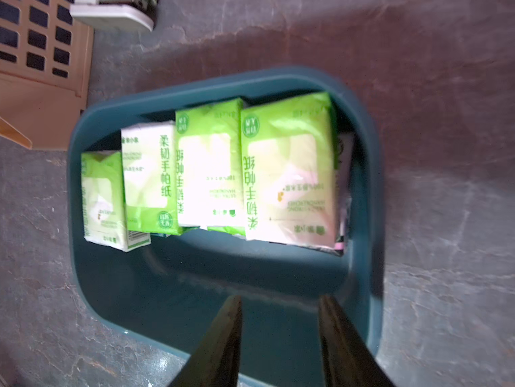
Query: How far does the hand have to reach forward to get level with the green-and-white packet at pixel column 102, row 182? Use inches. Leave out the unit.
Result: 4
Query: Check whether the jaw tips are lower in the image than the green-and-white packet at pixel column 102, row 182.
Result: yes
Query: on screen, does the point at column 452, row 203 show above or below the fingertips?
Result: above
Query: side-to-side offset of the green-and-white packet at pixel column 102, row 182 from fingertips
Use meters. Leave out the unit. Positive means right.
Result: -0.14
